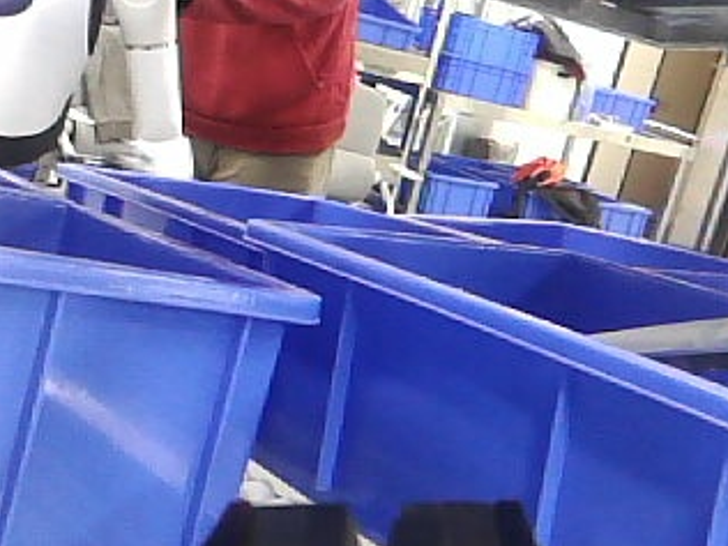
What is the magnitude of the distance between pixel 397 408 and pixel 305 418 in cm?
10.2

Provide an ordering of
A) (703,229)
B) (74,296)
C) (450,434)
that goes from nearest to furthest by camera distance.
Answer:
(74,296) < (450,434) < (703,229)

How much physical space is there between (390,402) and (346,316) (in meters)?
0.065

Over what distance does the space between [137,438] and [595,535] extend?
244 mm

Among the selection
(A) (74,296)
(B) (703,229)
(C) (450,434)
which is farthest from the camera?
(B) (703,229)

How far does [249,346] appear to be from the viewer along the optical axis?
2.083ft

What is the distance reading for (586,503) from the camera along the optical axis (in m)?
0.594

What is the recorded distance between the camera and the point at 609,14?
1345 millimetres

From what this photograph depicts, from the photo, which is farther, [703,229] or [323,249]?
[703,229]

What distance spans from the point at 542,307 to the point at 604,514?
515mm

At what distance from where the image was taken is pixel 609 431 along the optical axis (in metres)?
0.581

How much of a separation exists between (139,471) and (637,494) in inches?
10.16

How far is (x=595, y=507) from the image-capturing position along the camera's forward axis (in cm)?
59.0

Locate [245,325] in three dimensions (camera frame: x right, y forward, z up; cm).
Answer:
(-6.6, 62.8, -2.9)

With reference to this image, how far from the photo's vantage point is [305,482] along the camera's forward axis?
2.595 feet

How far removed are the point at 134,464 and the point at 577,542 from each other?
236mm

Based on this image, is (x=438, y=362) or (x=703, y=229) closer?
(x=438, y=362)

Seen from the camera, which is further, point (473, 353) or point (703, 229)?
point (703, 229)

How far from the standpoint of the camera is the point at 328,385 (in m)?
0.774

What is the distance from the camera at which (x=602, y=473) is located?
585 mm

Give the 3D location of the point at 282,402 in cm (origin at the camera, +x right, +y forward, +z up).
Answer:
(-5.9, 81.7, -9.3)

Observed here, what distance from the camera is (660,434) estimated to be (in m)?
0.555

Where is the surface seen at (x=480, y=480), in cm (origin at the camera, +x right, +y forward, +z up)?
(6.7, 66.1, -12.0)
